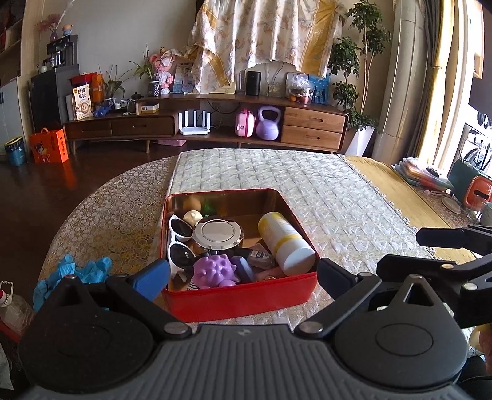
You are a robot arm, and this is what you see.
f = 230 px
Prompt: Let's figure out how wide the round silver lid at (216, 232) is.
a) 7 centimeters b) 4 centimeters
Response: a)

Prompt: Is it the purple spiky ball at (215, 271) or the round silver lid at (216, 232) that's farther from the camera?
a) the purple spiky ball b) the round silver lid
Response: b)

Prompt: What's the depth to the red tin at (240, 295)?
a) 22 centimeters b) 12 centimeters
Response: a)

